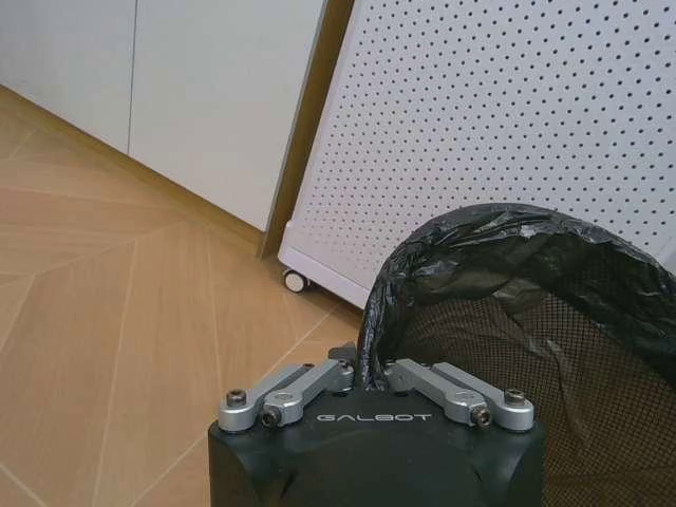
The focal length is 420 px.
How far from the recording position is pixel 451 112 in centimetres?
58.6

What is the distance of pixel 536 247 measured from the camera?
0.236m

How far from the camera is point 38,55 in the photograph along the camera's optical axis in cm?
97.2

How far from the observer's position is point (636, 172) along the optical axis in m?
0.517

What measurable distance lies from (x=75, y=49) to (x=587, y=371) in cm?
112.5

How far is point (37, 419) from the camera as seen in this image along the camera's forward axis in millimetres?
484

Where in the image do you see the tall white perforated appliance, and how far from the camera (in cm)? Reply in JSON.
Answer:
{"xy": [496, 117], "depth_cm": 56.3}

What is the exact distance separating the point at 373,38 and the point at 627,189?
1.313 feet

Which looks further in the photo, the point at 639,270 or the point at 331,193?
the point at 331,193

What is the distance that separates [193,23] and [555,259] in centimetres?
77.6

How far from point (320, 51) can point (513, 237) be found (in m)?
0.578

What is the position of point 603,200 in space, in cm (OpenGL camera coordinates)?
(34.8, 7.9, -54.3)

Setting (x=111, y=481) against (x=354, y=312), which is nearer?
(x=111, y=481)

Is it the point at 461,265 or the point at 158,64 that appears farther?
the point at 158,64

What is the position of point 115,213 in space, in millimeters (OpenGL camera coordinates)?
(-480, 99, -884)

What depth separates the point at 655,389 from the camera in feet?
0.789

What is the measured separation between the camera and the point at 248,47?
0.720 meters

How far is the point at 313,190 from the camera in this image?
0.733m
